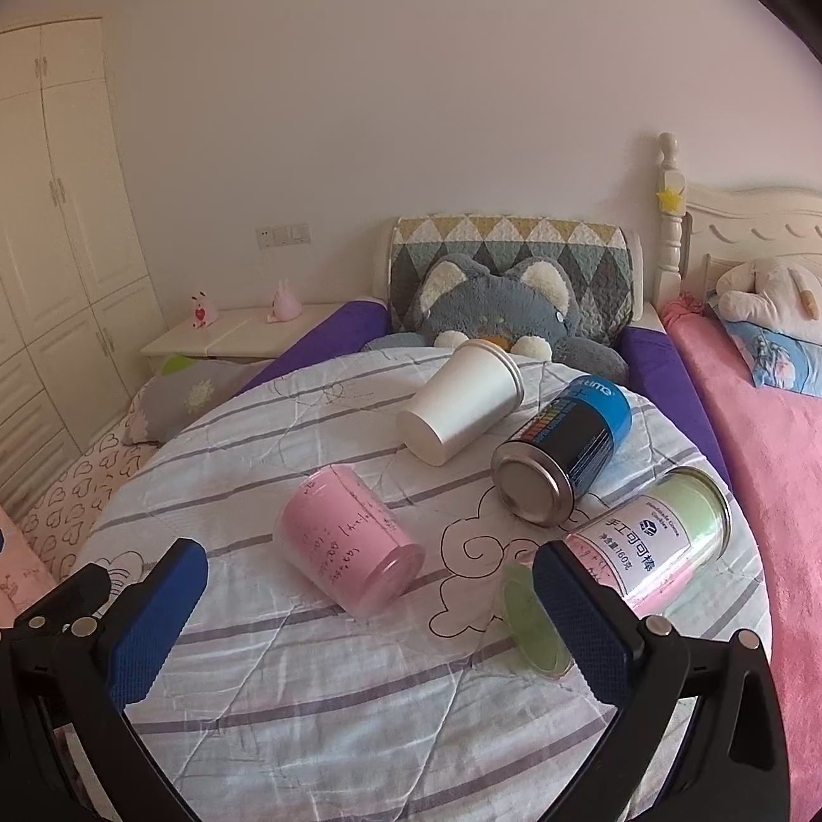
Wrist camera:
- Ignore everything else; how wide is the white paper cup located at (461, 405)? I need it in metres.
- 0.059 m
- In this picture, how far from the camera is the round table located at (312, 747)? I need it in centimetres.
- 14.7 cm
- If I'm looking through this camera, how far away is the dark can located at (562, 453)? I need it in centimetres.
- 21.2 cm
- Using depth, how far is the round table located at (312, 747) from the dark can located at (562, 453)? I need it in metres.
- 0.214 m
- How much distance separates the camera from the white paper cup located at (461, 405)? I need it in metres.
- 0.283 m
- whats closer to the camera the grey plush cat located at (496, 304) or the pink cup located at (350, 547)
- the pink cup
